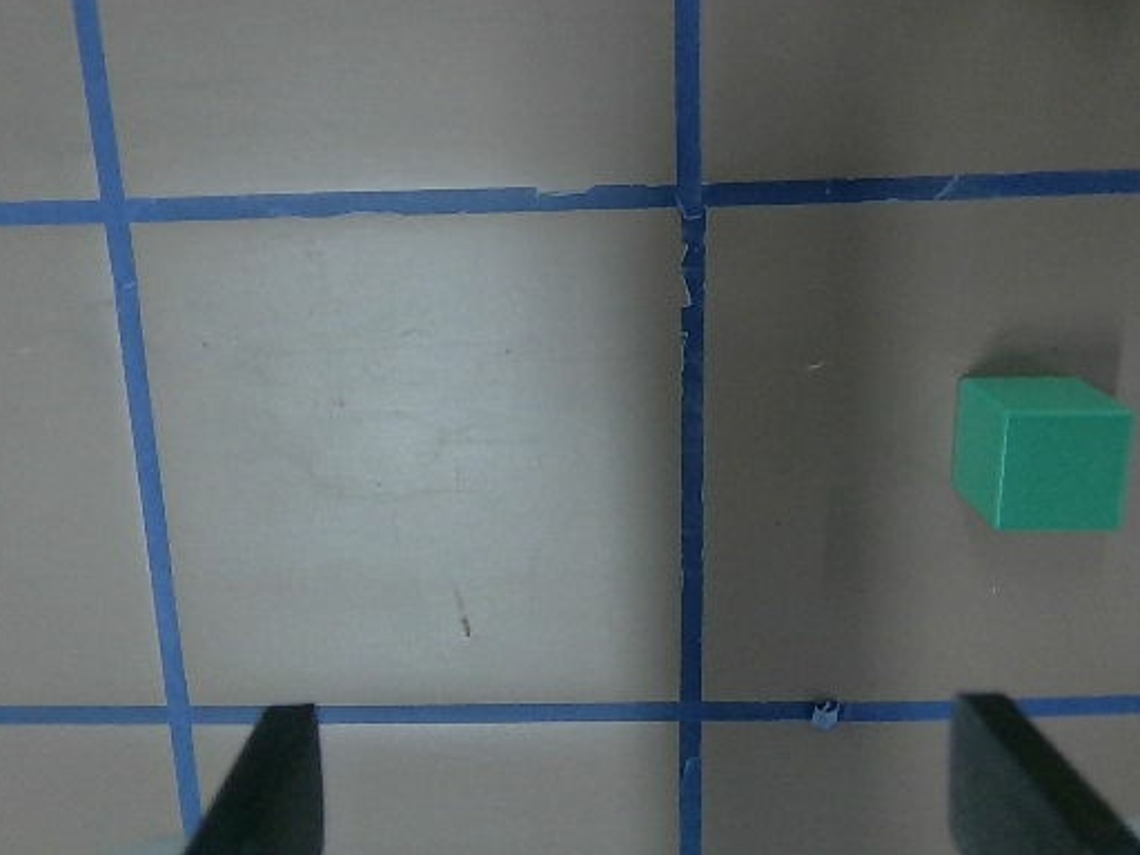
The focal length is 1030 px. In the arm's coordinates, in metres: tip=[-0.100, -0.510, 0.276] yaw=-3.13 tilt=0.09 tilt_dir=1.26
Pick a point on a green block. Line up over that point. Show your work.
Green block: pixel (1043, 441)
Going straight down, the gripper lands at: (599, 353)
Error right in the image ≈ 0.167 m
Error up in the image ≈ -0.027 m
Image right, in the arm's axes = (cos(yaw), sin(yaw)) = (cos(-3.13), sin(-3.13)) = (-1.000, -0.012)
Image up, in the arm's axes = (-sin(yaw), cos(yaw)) = (0.012, -1.000)
Move = error right × image right + error up × image up = 0.167 × (-1.000, -0.012) + (-0.027) × (0.012, -1.000) = (-0.167, 0.025) m
Goal = tip + move = (-0.100, -0.510) + (-0.167, 0.025) = (-0.267, -0.485) m
Distance to move = √((-0.167)² + 0.025²) = 0.169 m
Lined up before the move (within 0.02 m)? 0.169 ≥ 0.02, so no
